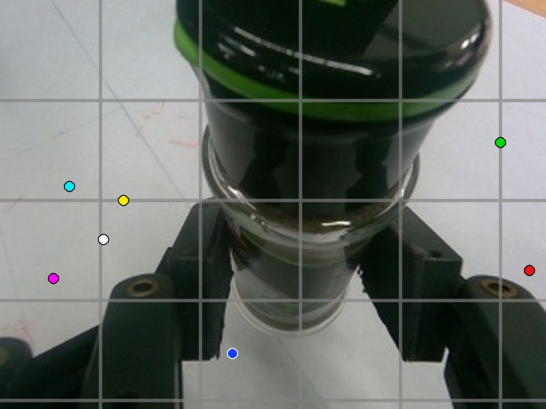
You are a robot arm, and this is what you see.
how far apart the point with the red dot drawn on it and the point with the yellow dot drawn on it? 202 millimeters
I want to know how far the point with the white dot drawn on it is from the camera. 188 millimeters
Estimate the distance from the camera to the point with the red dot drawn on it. 168 millimeters
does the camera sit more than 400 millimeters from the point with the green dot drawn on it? no
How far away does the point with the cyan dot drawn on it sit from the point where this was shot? 209 millimeters
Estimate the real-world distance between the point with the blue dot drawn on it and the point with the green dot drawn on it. 184 millimeters
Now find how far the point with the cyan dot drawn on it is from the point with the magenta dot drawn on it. 57 millimeters
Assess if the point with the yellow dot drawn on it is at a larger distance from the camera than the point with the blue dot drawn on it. yes
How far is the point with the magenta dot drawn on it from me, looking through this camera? 177 millimeters
